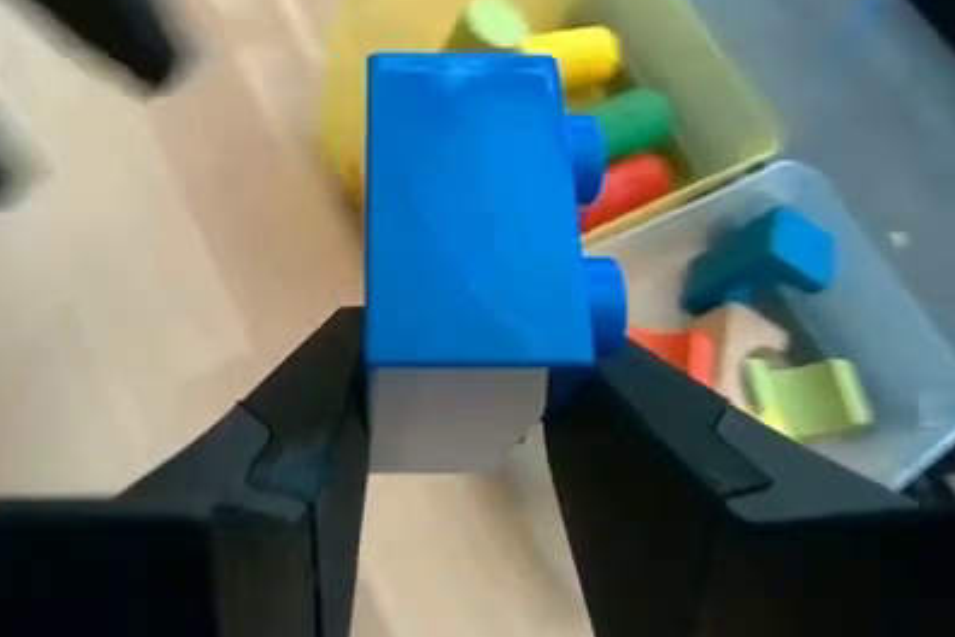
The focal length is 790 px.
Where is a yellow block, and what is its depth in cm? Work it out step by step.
Pixel: (584, 49)
Edge pixels: (568, 29), (578, 91)
Size in the image = √((578 - 568)² + (91 - 29)²) = 63 px
Actual size ≈ 3.2 cm
Distance from the camera = focal length × actual size / size in the image = 790 × 3.2 / 63 = 40.1 cm
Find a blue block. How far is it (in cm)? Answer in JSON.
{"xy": [772, 254], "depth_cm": 32.6}
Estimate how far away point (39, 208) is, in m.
0.293
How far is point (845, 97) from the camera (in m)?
2.089
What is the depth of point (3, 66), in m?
0.315
